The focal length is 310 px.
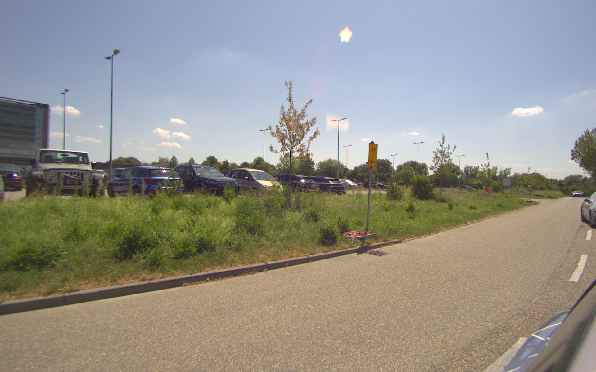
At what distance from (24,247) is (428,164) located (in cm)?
2238

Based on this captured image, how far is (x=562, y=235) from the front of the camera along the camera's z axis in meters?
9.78

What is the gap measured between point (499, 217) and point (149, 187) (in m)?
16.3

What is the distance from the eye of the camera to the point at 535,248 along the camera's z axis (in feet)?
25.3

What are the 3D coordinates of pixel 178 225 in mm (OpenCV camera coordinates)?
(-2656, 966, 7109)

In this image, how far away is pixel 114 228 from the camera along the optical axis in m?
6.24

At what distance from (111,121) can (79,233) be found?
21594mm

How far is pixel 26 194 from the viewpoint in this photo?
28.3ft

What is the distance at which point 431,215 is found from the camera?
43.6 feet

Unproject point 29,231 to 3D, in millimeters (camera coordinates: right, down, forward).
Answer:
(-4910, 868, 5723)

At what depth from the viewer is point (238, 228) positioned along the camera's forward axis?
7.44 metres

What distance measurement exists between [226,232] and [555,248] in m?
8.11

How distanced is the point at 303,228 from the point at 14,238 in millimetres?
5829

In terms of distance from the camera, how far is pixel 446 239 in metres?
8.96

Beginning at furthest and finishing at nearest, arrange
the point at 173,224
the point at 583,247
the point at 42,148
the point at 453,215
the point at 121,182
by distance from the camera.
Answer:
1. the point at 453,215
2. the point at 121,182
3. the point at 42,148
4. the point at 583,247
5. the point at 173,224

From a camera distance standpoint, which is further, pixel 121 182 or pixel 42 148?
pixel 121 182

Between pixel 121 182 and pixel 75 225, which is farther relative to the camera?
pixel 121 182

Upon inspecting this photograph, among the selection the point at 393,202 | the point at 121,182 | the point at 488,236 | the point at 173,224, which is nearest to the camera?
the point at 173,224

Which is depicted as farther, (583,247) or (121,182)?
(121,182)

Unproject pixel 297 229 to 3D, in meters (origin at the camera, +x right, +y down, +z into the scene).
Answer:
(0.08, 1.15, 7.88)

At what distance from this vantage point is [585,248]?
771cm

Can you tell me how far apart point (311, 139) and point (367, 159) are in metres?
3.26

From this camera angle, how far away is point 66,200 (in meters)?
8.23
